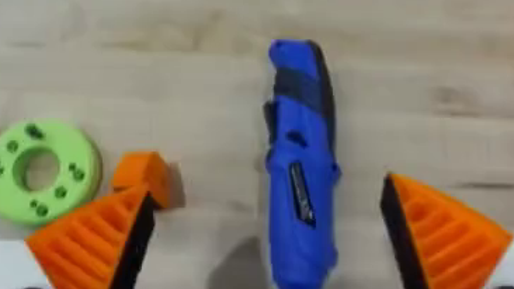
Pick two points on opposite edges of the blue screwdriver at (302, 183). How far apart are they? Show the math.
Physical size ~ 4.9 cm
Edge pixels: (269, 185), (335, 183)
Apparent size = sqrt((335 - 269)**2 + (185 - 183)**2) = 66 px
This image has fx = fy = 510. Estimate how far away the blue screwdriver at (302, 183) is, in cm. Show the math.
Depth = focal length * physical size / apparent size = 510 * 4.9 / 66 = 37.9 cm
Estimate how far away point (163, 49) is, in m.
0.450
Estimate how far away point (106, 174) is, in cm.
42.0
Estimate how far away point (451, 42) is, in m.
0.444
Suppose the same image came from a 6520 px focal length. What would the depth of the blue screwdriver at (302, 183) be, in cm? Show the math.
Depth = focal length * physical size / apparent size = 6520 * 4.9 / 66 = 484.1 cm
